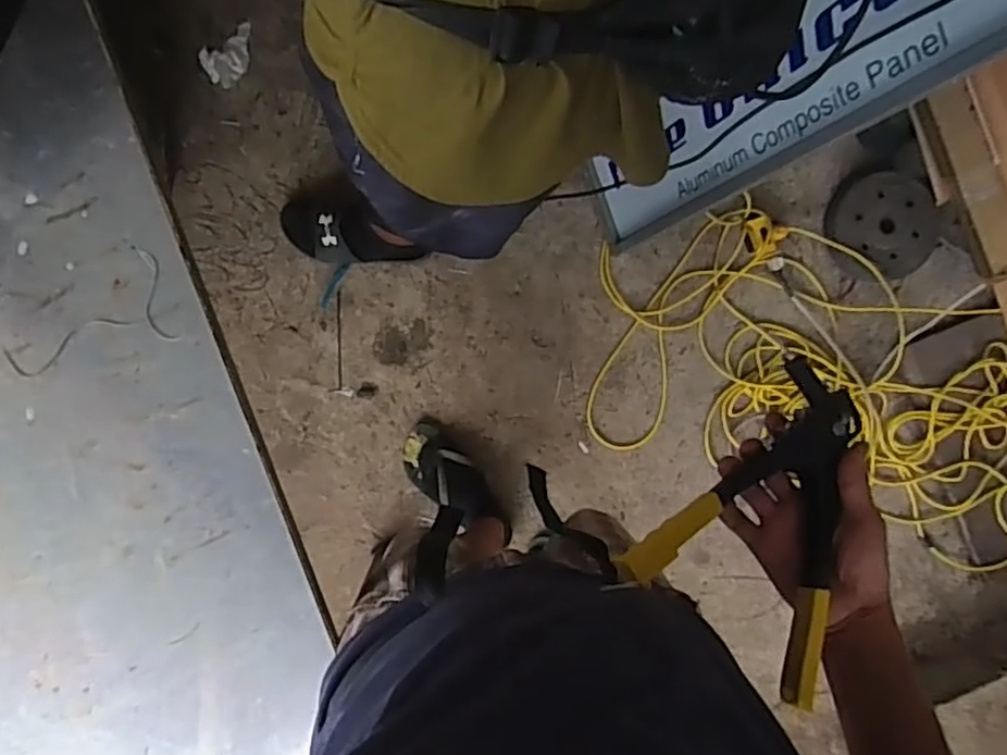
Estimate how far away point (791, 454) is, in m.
0.51
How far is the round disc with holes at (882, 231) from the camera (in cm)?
137.4
